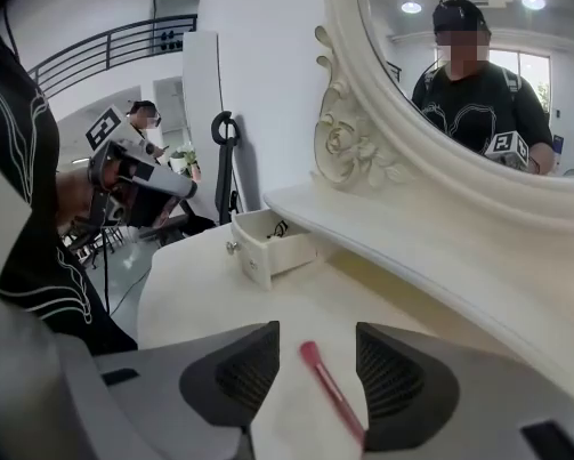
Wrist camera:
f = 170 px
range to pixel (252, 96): 666 mm
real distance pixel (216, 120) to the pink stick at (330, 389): 1037 mm
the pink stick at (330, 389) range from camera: 120 mm
